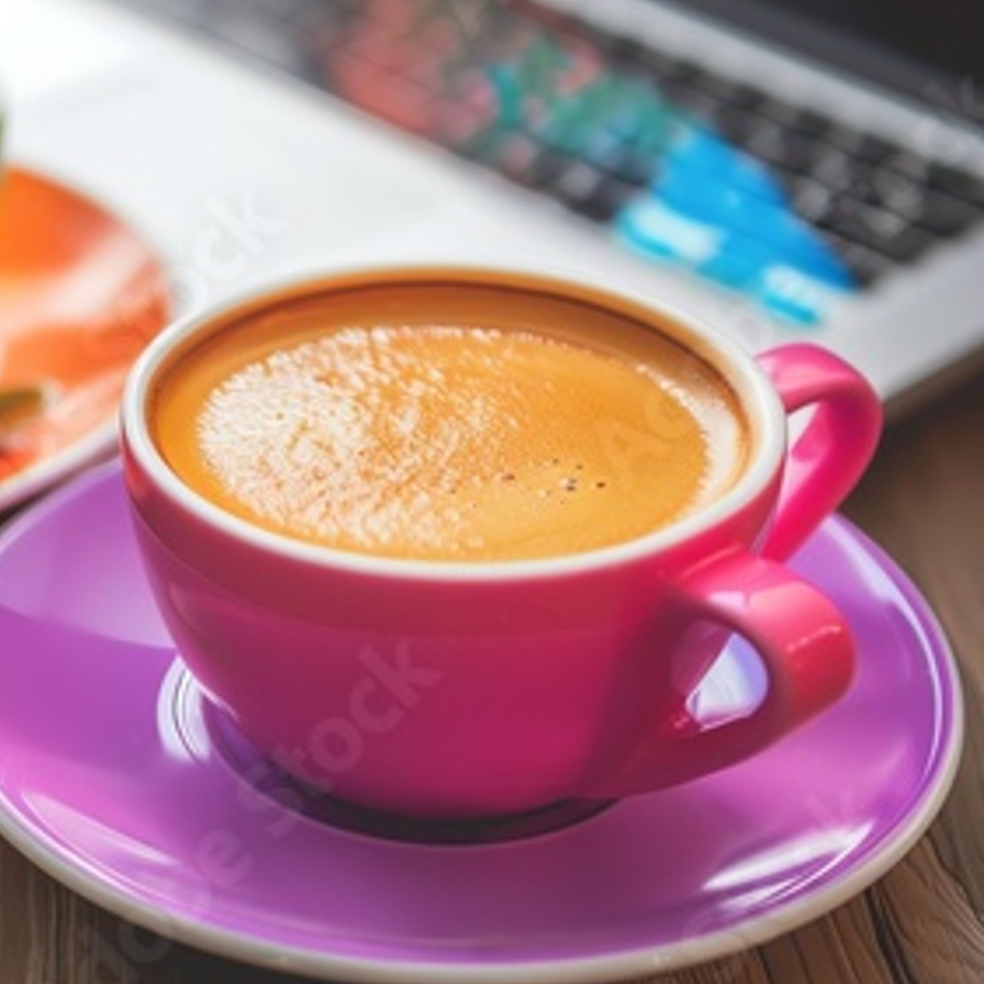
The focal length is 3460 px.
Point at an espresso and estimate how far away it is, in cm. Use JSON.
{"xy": [446, 425], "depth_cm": 49.5}
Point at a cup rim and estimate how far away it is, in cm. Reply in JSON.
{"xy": [463, 572], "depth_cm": 44.9}
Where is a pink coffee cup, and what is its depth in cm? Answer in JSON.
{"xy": [516, 625], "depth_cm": 45.0}
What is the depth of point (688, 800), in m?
0.48
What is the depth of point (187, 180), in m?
0.68
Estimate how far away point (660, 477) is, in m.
0.48
